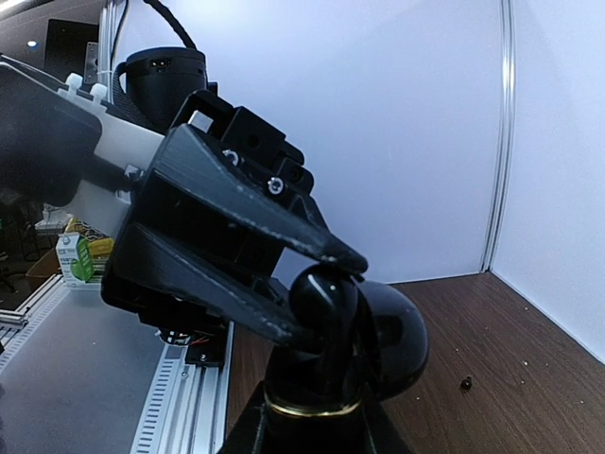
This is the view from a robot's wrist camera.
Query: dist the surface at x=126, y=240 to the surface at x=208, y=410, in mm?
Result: 407 mm
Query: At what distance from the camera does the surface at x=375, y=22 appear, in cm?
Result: 62.8 cm or so.
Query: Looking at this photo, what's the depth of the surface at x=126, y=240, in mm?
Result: Maybe 97 mm.
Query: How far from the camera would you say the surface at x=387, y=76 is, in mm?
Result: Around 673 mm.
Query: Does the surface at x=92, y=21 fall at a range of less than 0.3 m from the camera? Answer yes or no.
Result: No.
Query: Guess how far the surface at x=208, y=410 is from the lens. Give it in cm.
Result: The depth is 39.8 cm.
